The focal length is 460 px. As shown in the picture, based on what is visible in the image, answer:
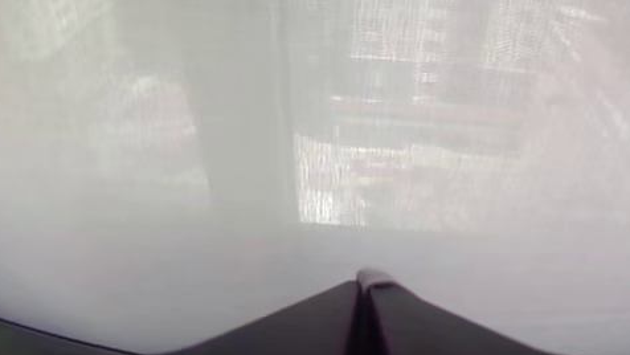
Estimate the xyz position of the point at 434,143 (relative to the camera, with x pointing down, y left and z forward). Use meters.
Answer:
(-0.023, -0.082, 0.307)

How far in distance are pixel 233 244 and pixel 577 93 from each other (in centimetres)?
29.5

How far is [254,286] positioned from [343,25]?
0.26 m

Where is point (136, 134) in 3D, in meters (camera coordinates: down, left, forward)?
(-0.032, 0.135, 0.325)

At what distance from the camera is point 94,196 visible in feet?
1.20

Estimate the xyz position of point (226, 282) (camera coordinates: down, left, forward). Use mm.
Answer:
(99, 84, 418)

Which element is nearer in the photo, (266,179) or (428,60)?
(428,60)

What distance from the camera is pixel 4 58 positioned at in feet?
0.97

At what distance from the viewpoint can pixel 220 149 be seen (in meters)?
0.33

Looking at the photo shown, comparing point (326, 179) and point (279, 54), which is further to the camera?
point (326, 179)

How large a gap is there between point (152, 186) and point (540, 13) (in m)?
0.31

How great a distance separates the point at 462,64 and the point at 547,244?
7.46 inches

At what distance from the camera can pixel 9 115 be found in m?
0.33

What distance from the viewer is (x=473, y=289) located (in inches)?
15.68

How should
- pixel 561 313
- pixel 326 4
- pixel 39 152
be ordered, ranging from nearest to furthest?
pixel 326 4 → pixel 39 152 → pixel 561 313

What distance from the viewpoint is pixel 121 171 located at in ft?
1.14

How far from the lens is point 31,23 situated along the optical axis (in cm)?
27.4

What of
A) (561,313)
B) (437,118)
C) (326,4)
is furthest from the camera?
(561,313)

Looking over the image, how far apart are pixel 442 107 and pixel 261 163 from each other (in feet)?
0.44

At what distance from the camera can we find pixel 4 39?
0.930ft

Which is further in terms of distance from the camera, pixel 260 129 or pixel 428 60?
pixel 260 129

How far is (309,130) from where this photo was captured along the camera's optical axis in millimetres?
311

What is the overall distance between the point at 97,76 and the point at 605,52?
35.0cm
